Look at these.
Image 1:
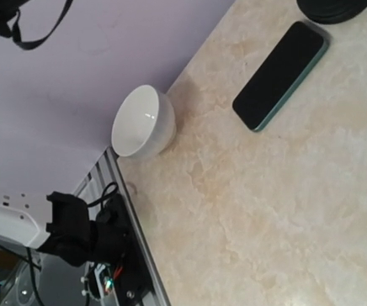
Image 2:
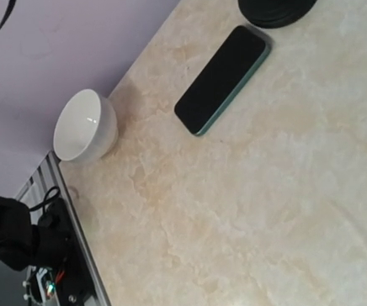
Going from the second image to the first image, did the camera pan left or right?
left
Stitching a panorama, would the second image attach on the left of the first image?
no
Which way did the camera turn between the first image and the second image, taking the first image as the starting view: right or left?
right
